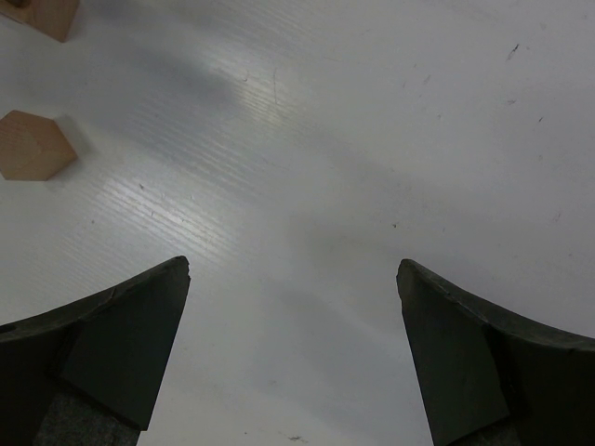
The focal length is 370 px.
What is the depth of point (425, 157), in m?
0.220
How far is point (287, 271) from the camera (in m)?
0.234
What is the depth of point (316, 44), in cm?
21.9
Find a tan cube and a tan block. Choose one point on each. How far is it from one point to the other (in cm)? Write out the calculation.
Tan cube: at (35, 150), depth ~ 20.9 cm
Tan block: at (48, 16), depth ~ 21.4 cm
Gap across the image ~ 8.1 cm
Depth gap = 21.4 - 20.9 = 0.5 cm
Distance = sqrt(gap across the image**2 + depth gap**2) = sqrt(8.1**2 + 0.5**2) = 8.1 cm
